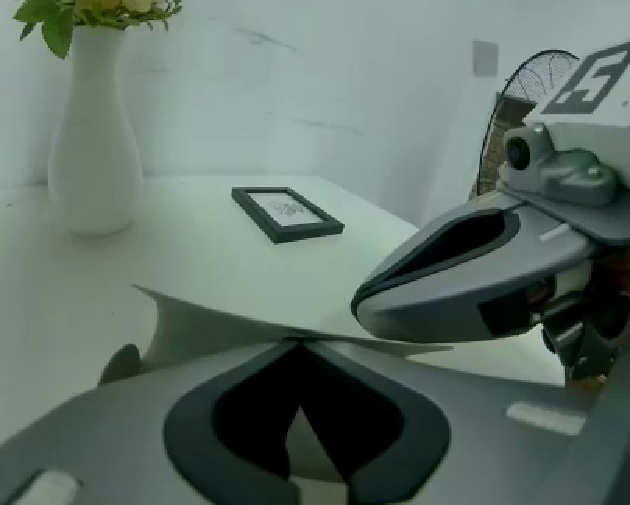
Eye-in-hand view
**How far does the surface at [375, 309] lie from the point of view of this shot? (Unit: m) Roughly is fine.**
0.10 metres

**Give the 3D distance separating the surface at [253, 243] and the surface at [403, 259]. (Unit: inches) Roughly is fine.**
7 inches

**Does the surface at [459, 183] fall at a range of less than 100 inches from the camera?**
yes

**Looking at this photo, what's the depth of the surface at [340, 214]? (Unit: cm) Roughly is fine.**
41 centimetres

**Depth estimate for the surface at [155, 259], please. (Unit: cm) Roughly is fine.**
19 centimetres

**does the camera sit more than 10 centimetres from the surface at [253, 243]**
yes

